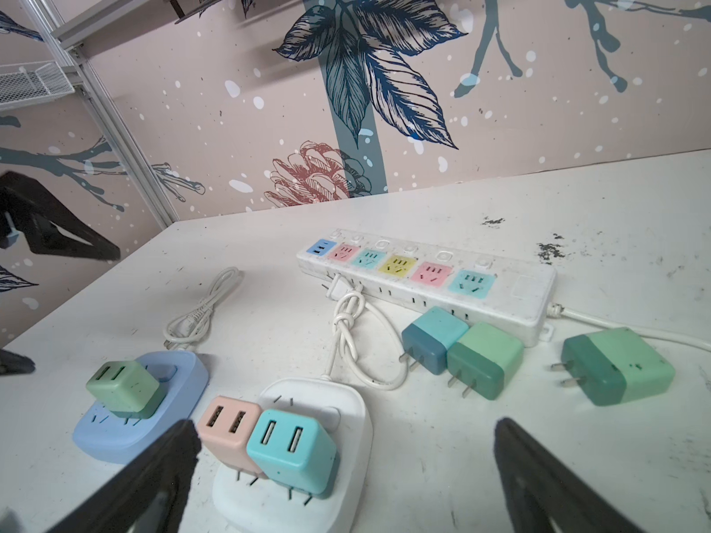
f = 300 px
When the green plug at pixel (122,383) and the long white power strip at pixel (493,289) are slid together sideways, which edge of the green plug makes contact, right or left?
right
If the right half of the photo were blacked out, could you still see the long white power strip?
no
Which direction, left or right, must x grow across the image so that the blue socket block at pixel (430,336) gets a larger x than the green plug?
right
